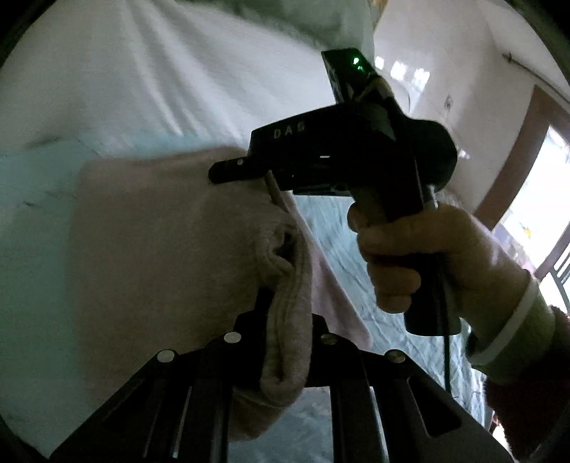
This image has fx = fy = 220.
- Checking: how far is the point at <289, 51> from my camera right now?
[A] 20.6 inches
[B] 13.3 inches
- [B]
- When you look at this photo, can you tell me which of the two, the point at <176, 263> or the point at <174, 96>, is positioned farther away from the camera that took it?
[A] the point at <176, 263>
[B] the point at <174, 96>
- [B]
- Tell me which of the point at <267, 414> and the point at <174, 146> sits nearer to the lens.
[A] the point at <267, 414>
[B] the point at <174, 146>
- [A]
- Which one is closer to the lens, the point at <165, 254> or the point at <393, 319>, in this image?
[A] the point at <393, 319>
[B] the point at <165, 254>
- [B]
